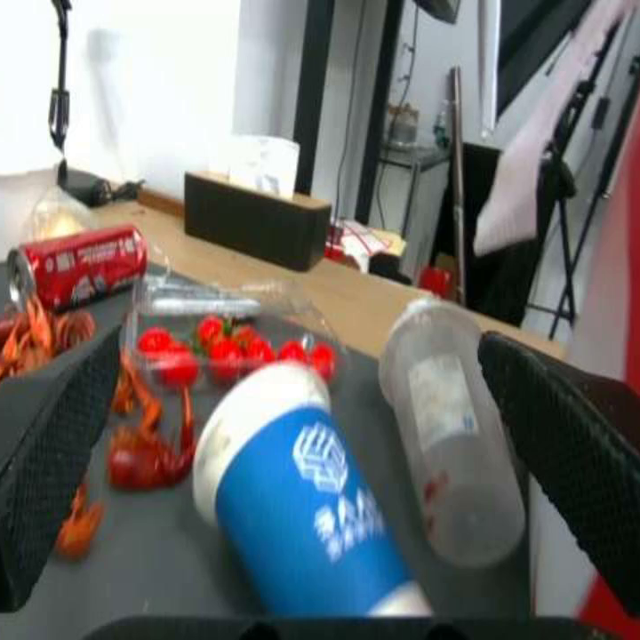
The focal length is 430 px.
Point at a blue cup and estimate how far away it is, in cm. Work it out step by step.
Location: (305, 498)
Endpoints: (230, 544), (363, 483)
Apparent size = sqrt((363 - 230)^2 + (544 - 483)^2) = 146 px
True size: about 7.1 cm
Depth = focal length * true size / apparent size = 430 * 7.1 / 146 = 20.9 cm
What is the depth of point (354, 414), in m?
0.389
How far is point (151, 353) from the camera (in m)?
0.364
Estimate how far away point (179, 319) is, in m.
0.475
